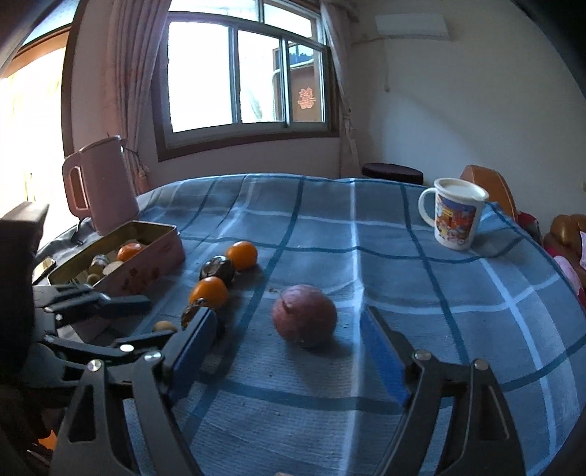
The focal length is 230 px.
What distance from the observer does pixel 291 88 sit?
1.58m

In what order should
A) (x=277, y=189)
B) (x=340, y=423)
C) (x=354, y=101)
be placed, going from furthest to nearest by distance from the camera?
(x=354, y=101) > (x=277, y=189) > (x=340, y=423)

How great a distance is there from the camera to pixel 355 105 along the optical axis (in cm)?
213.5

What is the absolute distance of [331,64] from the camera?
5.745ft

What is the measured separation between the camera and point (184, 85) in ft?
3.37

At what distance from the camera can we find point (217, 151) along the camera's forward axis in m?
1.32

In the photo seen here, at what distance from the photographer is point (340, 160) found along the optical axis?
2.34 meters

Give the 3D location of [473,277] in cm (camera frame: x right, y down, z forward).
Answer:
(24.5, 3.5, 21.7)

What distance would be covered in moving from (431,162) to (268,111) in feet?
5.61

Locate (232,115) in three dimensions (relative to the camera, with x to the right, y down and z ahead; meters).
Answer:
(-0.387, -0.974, 1.377)

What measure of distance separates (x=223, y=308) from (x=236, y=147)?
1446mm

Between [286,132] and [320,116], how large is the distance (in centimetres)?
69.8

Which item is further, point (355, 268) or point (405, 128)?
point (405, 128)

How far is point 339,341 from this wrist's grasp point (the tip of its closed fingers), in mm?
71

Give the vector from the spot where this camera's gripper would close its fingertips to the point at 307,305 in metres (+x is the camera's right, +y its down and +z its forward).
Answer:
(0.013, 0.002, 0.025)

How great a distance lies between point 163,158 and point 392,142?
2229mm

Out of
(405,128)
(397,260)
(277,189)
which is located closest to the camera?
(397,260)

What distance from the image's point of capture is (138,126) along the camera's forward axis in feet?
2.64

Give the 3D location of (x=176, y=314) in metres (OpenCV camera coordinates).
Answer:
(-0.113, 0.066, 0.205)

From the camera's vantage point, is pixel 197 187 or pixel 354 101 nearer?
pixel 197 187

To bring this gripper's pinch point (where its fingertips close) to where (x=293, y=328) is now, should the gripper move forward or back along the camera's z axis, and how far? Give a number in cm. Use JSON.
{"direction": "forward", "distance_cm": 2.2}

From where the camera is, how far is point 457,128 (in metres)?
1.47

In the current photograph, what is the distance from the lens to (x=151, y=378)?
5.8cm

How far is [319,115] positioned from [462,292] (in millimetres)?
2386

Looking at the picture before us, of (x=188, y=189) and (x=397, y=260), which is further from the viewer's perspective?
(x=188, y=189)

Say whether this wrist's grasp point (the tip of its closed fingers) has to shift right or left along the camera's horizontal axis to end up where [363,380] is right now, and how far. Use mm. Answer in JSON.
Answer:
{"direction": "right", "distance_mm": 54}

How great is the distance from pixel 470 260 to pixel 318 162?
2.06 m
